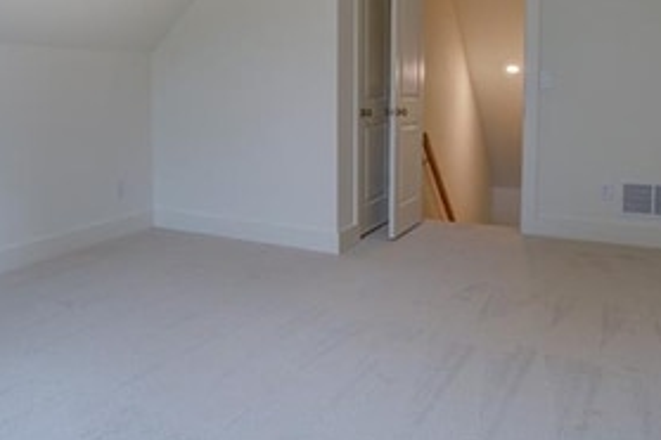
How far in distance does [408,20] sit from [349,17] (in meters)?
0.67

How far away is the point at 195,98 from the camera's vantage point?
475 cm

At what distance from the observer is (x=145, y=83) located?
190 inches

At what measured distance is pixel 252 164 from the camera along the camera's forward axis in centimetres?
462

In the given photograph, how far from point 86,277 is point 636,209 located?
3649 millimetres

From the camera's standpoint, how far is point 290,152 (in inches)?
176

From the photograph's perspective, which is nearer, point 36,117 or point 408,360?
point 408,360

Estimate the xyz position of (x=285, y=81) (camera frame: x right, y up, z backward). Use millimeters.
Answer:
(-320, 946, -4400)

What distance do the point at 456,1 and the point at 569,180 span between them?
2851 mm

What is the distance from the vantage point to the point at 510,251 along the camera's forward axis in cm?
475

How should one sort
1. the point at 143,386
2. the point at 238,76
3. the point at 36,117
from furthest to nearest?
the point at 238,76, the point at 36,117, the point at 143,386

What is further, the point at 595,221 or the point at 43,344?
the point at 595,221

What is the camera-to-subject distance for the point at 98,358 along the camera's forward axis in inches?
105

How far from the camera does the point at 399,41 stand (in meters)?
4.69

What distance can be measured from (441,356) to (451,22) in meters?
5.11

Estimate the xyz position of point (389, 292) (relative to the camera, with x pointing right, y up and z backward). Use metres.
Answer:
(0.27, -0.36, -3.75)

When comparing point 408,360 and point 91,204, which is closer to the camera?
point 408,360

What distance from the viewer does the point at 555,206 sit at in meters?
5.17

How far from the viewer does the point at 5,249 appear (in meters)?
3.71

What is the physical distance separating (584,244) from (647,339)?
5.85ft

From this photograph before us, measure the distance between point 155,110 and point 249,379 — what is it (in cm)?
293

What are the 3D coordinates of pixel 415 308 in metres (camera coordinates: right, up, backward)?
(0.37, -0.41, -3.52)

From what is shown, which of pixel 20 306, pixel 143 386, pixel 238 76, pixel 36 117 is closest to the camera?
pixel 143 386
